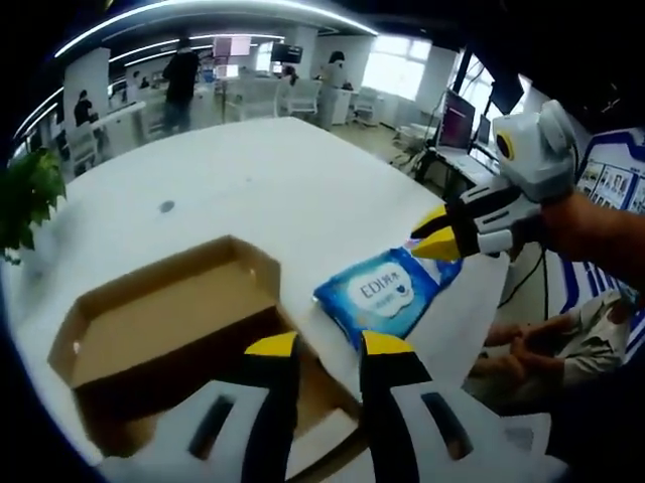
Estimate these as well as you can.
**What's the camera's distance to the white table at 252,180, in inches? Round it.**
~19 inches.

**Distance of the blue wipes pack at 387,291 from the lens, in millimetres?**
~280 millimetres.

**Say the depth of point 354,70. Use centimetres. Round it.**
~358 centimetres.

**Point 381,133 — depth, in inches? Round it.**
~153 inches.

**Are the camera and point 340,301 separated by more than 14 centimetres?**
Yes.

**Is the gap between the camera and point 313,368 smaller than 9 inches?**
Yes.

